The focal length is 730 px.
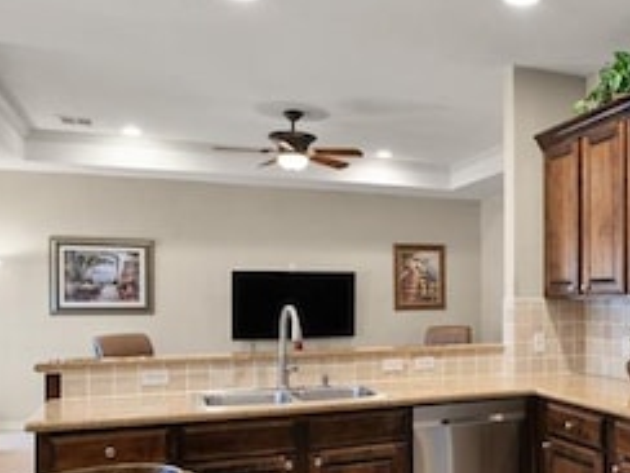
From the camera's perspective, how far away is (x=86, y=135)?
724cm

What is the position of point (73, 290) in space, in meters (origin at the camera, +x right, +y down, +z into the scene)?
(-2.20, 0.56, 7.99)

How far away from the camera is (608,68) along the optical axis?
359 centimetres

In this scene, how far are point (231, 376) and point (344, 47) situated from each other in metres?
1.86

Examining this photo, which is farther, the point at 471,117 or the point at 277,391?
the point at 471,117

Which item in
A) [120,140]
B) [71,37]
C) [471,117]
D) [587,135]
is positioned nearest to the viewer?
[587,135]

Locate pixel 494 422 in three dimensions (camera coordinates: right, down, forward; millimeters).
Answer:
(857, 896, 3391)

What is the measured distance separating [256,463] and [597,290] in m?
1.72

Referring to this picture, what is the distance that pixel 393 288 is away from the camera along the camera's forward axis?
28.0 ft

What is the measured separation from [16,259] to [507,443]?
588 centimetres

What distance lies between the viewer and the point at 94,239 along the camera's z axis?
8.05 metres

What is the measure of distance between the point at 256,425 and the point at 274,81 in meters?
2.56

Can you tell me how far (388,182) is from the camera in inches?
311

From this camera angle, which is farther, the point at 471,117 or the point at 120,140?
the point at 120,140

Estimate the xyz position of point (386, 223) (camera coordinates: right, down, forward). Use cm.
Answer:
(86, -14, 856)

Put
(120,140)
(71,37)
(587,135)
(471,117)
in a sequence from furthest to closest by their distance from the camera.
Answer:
(120,140) > (471,117) > (71,37) > (587,135)

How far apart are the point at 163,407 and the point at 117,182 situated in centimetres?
502

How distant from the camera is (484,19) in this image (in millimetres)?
3517

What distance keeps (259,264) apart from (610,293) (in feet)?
17.7

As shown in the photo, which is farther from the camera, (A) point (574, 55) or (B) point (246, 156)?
(B) point (246, 156)

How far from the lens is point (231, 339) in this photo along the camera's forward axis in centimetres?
819

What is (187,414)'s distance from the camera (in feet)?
10.5

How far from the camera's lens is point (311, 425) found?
10.7 ft
